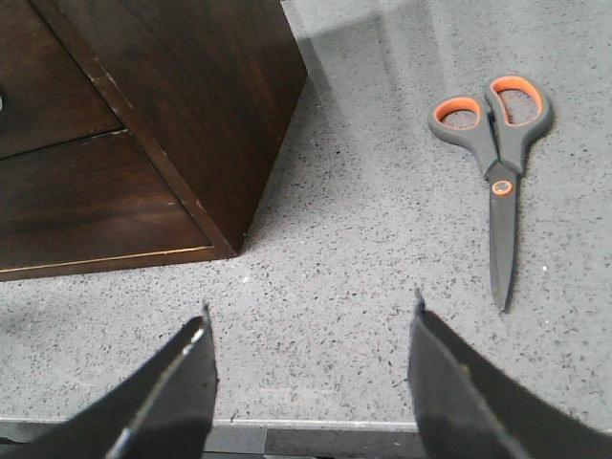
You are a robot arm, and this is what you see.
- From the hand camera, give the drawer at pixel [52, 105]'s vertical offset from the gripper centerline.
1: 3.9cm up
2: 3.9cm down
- 1: 3.9cm up
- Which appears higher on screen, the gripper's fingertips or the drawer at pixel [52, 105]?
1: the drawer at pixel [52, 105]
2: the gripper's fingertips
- 1: the drawer at pixel [52, 105]
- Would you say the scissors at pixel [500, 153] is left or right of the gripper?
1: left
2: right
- 2: right
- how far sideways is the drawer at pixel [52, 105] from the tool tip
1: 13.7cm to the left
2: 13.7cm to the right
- 1: 13.7cm to the left
